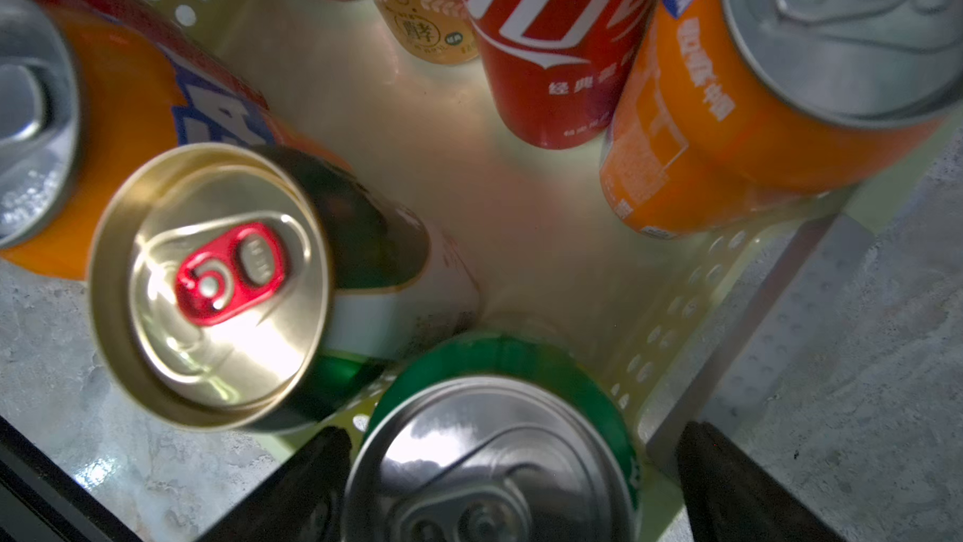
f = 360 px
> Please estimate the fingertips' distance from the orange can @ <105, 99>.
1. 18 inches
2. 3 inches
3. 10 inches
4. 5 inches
4
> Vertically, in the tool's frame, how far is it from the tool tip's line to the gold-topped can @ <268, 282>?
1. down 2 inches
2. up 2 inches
2
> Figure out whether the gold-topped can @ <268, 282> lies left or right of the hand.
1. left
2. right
1
